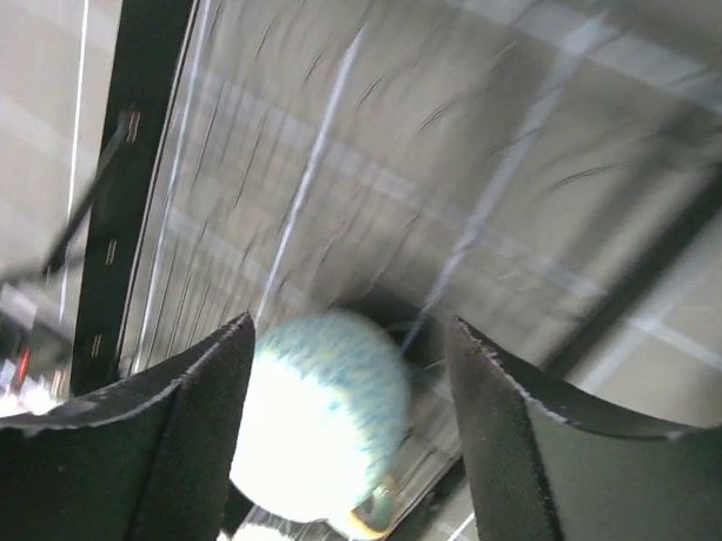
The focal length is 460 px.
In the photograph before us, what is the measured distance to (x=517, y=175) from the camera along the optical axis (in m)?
0.252

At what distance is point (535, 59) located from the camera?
9.08 inches

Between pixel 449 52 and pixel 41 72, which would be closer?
pixel 449 52

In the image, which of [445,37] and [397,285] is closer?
[445,37]

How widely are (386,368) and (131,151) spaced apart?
8.36 inches

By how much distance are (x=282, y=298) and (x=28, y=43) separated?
289 mm

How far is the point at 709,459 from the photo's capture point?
0.142 ft

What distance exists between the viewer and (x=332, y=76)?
27.4 centimetres

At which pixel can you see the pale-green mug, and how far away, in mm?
(322, 422), 225 mm

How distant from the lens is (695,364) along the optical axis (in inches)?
9.78

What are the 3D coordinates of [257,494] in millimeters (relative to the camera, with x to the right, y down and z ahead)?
(-56, 122, 249)

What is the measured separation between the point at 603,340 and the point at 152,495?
255mm

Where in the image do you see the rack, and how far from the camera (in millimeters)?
(295,210), 315 millimeters

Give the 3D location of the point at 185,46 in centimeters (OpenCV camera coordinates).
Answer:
(-11.8, -15.0, 30.5)

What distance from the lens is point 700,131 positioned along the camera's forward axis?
214 mm

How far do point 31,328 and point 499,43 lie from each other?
1.734 feet

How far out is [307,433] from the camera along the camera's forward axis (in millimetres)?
224

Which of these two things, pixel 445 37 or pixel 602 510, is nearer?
pixel 602 510

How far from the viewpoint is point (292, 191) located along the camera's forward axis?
311mm
